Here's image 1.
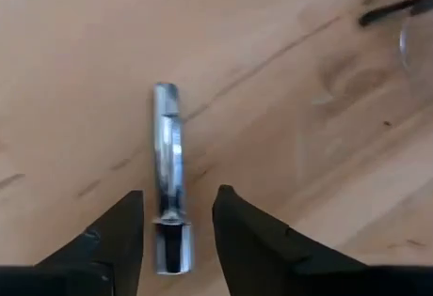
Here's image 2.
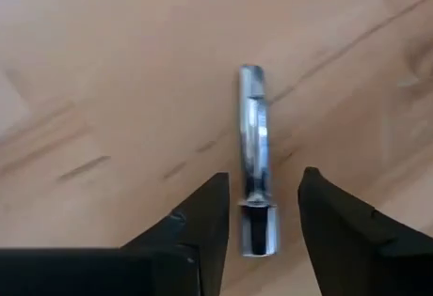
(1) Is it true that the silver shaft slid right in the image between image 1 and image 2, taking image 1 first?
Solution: yes
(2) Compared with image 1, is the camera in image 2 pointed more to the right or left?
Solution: left
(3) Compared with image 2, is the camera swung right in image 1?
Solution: yes
